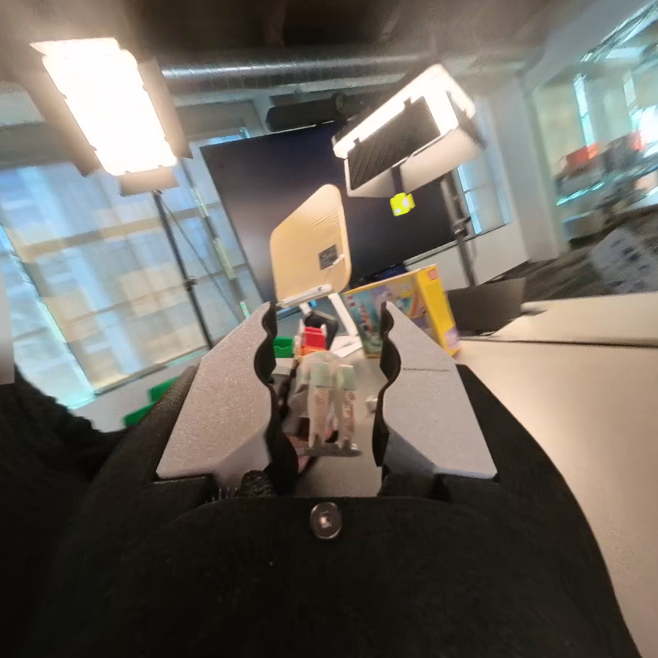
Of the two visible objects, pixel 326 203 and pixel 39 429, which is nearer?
pixel 39 429

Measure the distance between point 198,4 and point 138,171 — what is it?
227.2 cm

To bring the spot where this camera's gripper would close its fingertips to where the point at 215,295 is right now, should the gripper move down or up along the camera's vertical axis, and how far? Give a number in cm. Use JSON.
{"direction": "up", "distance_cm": 33.4}

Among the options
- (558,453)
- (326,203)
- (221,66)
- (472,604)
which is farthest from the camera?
(221,66)

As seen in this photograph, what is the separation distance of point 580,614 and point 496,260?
511.7 centimetres

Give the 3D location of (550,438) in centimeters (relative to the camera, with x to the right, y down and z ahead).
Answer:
(17.3, 8.5, 21.6)

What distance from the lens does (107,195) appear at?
2475mm

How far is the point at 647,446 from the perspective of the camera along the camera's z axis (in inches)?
7.14

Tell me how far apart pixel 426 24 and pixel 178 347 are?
4.178 meters

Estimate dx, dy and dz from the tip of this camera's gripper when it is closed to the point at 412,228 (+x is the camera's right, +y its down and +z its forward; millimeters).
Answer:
(589, -697, 1796)

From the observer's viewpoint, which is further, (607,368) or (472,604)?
(607,368)

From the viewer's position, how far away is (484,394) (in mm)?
81

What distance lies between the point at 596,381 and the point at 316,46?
3.282 metres

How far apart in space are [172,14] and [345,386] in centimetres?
325.2

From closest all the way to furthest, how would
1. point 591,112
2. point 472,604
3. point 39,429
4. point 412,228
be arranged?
point 472,604 → point 39,429 → point 412,228 → point 591,112

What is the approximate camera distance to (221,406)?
0.254 ft

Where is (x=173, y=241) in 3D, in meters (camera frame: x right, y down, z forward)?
(-0.548, -0.309, 0.974)

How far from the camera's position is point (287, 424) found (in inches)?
10.19

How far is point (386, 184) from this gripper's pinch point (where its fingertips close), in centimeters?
66.1

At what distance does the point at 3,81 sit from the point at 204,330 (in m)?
2.040

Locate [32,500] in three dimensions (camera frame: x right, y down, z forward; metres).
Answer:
(-0.224, 0.129, 0.208)

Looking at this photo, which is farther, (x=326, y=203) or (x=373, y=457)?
(x=326, y=203)

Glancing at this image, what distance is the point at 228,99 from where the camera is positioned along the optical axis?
2.288 meters

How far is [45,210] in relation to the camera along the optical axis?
232.7cm

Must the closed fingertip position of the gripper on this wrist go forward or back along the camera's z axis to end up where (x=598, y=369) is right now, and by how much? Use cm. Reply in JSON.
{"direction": "forward", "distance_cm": 11.7}

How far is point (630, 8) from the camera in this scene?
288.9 cm

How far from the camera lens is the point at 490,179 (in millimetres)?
4278
